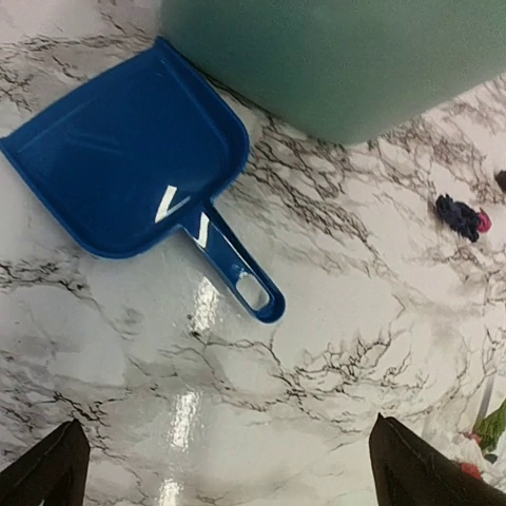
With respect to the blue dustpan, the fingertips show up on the right side of the frame.
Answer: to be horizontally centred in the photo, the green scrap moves left.
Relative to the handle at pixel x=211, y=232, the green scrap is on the right in the image.
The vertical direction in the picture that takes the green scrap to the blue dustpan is up.
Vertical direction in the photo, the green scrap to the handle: up.
